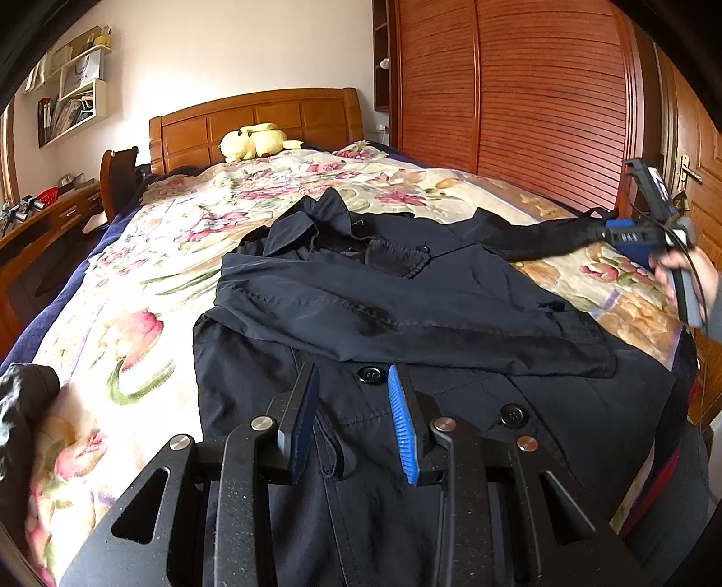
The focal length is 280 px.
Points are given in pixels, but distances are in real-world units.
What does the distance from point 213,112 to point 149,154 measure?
0.52 m

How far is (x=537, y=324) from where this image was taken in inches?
9.89

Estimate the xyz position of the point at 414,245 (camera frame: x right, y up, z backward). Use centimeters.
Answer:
(10.3, 9.5, -45.1)

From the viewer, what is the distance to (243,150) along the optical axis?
125.0 centimetres

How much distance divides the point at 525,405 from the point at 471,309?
12.2 cm

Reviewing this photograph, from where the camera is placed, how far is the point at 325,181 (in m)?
0.94

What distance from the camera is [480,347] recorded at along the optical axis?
0.788ft

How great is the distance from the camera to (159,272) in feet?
1.44

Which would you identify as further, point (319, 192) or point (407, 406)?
point (319, 192)

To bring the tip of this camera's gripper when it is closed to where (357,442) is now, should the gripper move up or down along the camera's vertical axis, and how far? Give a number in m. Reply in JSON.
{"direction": "down", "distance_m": 0.063}

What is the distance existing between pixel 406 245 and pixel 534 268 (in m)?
0.24

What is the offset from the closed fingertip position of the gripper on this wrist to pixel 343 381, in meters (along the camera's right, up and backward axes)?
(-0.009, -0.033, -0.101)

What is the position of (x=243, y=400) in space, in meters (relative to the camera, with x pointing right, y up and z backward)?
(-0.091, -0.082, -0.209)

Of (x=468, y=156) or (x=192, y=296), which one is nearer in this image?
(x=192, y=296)

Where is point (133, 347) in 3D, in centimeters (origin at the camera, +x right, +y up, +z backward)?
(-28.7, -5.8, -27.5)

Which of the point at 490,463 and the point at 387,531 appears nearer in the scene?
the point at 490,463

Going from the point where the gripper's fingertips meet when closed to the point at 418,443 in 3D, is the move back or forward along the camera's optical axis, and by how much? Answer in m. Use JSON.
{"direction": "back", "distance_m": 0.059}

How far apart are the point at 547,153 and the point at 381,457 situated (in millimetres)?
1009

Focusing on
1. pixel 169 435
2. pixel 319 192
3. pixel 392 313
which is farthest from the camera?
pixel 319 192

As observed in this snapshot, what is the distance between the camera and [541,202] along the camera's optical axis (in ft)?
1.98

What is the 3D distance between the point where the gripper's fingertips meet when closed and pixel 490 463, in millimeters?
79

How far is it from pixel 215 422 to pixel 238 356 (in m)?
0.07

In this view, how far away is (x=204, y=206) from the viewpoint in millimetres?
793

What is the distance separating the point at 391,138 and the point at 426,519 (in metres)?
1.75

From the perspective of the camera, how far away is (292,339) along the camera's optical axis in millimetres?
269

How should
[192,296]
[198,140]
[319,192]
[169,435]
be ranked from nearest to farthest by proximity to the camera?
1. [169,435]
2. [192,296]
3. [319,192]
4. [198,140]

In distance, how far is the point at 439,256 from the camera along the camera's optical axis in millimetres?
424
